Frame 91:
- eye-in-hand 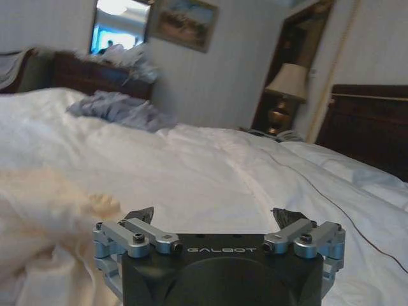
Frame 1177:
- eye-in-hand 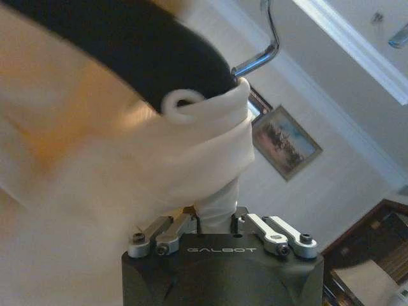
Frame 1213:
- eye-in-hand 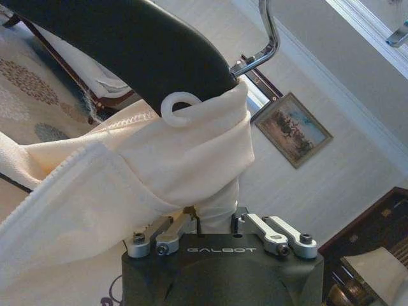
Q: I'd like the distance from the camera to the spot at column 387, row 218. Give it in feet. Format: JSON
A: {"estimate_ft": 9.8}
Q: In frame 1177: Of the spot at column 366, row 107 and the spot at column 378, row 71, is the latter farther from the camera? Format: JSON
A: {"estimate": false}
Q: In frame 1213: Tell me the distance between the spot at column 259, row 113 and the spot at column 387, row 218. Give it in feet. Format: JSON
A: {"estimate_ft": 6.6}
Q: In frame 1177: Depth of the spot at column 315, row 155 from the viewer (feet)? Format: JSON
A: {"estimate_ft": 10.7}
